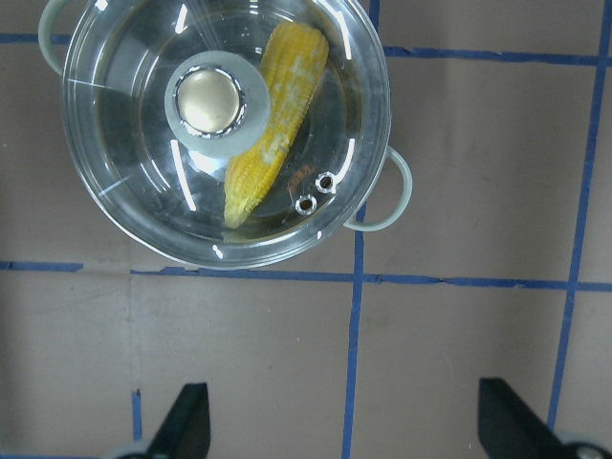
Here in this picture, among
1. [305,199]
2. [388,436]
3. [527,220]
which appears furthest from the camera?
[388,436]

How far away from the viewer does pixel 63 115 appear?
323 mm

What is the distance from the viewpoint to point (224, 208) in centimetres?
41.0

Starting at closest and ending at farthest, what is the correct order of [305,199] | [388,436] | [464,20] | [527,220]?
[305,199] → [464,20] → [527,220] → [388,436]

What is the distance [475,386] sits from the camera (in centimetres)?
51.4

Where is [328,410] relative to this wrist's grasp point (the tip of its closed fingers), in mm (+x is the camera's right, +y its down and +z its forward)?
(12, 154, 359)

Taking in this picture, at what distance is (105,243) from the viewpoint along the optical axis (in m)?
0.487

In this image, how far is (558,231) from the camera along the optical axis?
484 mm

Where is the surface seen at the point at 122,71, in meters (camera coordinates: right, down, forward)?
(-0.148, -0.126, 0.354)

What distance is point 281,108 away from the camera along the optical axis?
0.368 metres

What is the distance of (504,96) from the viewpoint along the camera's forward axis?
0.460 m

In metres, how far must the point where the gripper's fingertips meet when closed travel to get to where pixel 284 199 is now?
0.285

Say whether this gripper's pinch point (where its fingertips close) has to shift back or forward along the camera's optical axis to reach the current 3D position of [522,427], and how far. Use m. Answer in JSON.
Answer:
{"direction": "back", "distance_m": 0.045}

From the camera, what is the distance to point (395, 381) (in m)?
0.513

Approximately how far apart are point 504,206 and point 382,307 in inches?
6.75

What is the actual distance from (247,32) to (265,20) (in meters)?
0.021

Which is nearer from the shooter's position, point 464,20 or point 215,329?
point 464,20

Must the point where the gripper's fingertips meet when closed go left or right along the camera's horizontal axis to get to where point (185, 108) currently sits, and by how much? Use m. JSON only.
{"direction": "left", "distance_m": 0.086}

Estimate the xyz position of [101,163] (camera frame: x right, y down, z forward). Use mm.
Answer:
(-158, -51, 340)

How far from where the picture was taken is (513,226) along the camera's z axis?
48.3 cm

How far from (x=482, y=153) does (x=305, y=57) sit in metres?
0.224

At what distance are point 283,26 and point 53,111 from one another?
26.9cm

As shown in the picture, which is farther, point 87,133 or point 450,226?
point 450,226

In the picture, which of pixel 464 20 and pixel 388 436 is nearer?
pixel 464 20

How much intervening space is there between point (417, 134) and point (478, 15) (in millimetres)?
130

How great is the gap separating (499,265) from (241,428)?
0.351 m

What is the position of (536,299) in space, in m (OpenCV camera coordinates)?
(0.256, 0.079, 0.497)
